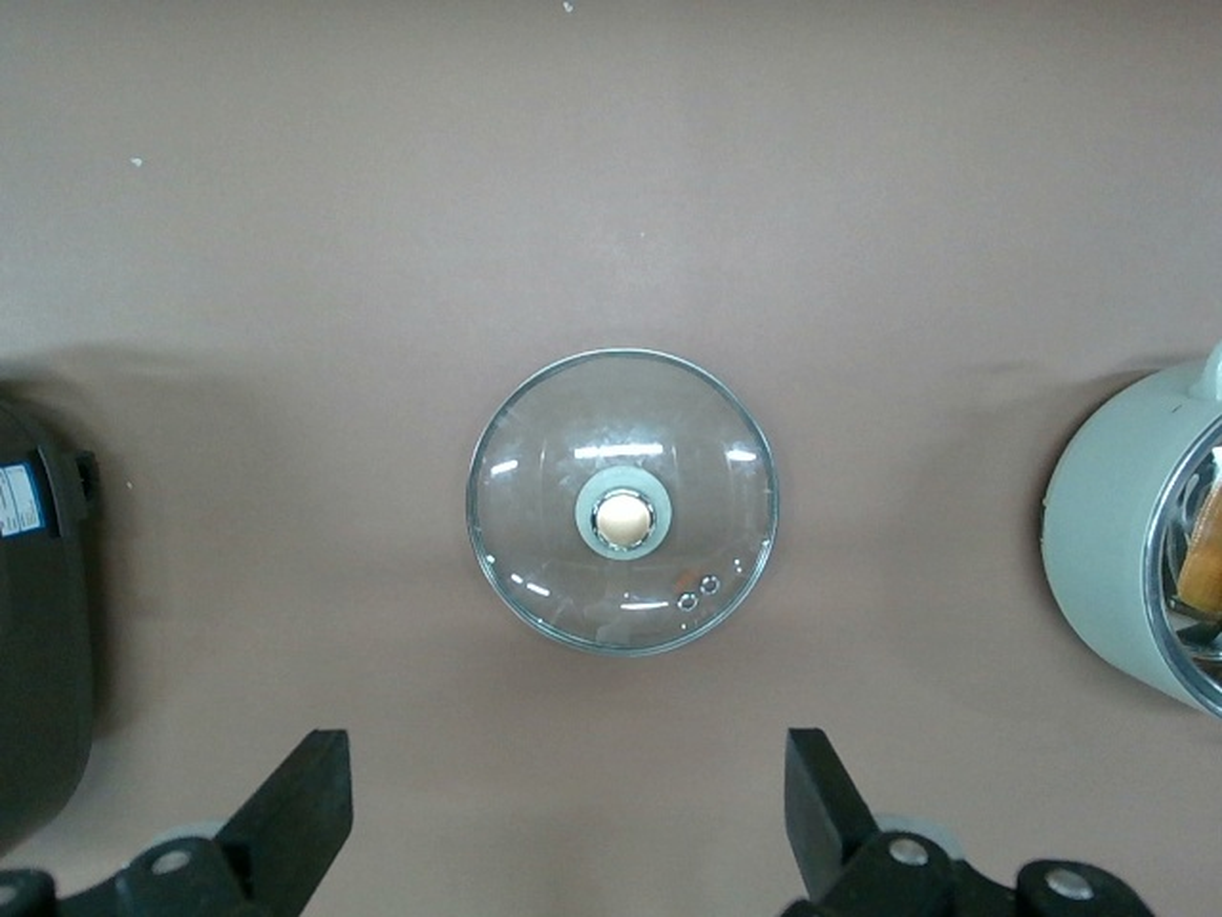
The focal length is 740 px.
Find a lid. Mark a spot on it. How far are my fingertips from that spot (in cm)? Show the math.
Where the fingertips would meet: pixel (570, 746), depth ≈ 16.4 cm
Lid: pixel (621, 486), depth ≈ 53.3 cm
Ahead = object depth - fingertip depth = 53.3 - 16.4 = 36.9 cm
Right of the fingertips ≈ 1.4 cm
Down from the fingertips ≈ -4.8 cm
Total distance = sqrt(ahead^2 + right^2 + down^2) = sqrt(36.9^2 + 1.4^2 + (-4.8)^2) = 37.2 cm
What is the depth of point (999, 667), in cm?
58.3
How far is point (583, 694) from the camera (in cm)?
58.9
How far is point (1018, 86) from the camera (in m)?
0.535
